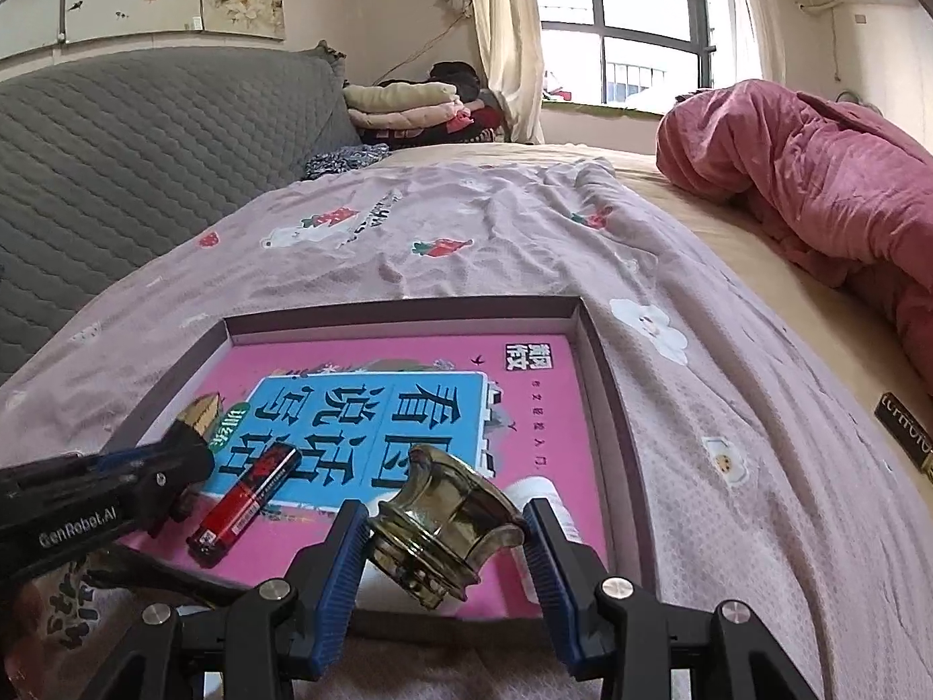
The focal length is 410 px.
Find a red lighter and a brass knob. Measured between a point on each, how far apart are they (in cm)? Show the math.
Red lighter: pixel (247, 503), depth ≈ 18.6 cm
Brass knob: pixel (445, 525), depth ≈ 10.3 cm
Difference in the image plane ≈ 10.2 cm
Depth difference = 18.6 − 10.3 = 8.3 cm
Straight-line distance = √(difference in the image plane² + depth difference²) = √(10.2² + 8.3²) = 13.2 cm
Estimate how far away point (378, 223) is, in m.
0.567
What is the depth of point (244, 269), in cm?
49.4
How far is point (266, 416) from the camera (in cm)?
25.5
